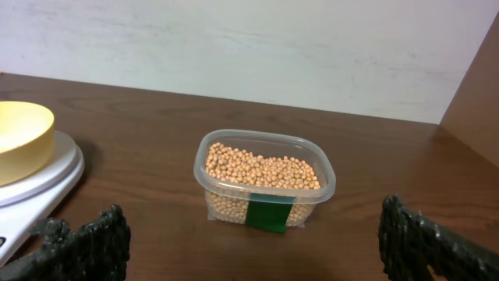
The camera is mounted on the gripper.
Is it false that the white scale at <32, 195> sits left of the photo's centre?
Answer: no
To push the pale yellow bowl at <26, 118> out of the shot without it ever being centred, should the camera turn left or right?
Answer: right
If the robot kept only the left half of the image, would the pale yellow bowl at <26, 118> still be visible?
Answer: yes
